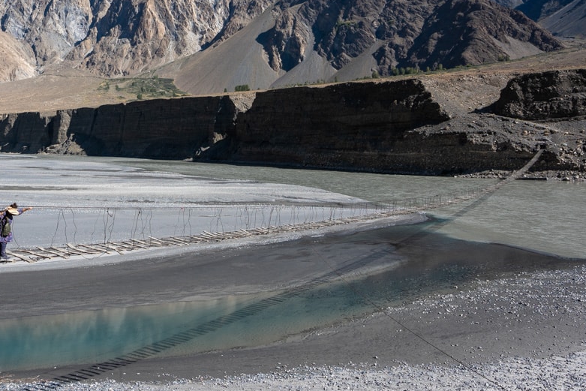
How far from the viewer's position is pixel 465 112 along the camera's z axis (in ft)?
173

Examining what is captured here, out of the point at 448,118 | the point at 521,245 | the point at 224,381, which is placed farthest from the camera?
the point at 448,118

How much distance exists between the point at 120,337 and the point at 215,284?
4.20 m

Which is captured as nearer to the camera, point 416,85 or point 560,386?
point 560,386

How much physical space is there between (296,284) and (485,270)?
5642 mm

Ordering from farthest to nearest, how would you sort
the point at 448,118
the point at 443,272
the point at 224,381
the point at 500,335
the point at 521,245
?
the point at 448,118, the point at 521,245, the point at 443,272, the point at 500,335, the point at 224,381

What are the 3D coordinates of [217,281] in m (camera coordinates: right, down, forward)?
(-1.99, 2.17, 15.35)

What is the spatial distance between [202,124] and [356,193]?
1393 inches

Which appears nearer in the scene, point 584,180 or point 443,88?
point 584,180

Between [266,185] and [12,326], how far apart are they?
1195 inches

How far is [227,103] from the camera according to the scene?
67.5m

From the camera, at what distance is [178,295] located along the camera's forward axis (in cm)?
1396

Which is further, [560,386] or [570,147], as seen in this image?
[570,147]

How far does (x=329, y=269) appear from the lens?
57.4 feet

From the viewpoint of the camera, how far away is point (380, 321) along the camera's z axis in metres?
12.9

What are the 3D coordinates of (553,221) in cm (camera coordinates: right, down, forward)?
(1045, 89, 2709)

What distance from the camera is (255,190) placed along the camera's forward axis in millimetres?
37777

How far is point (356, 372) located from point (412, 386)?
0.87 m

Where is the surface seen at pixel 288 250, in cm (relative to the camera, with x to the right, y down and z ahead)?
(-25, 172, 1985)

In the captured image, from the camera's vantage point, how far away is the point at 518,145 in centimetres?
4593

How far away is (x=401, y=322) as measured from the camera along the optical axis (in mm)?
12849

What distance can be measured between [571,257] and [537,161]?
26.6 metres

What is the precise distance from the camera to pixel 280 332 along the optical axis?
1194 cm
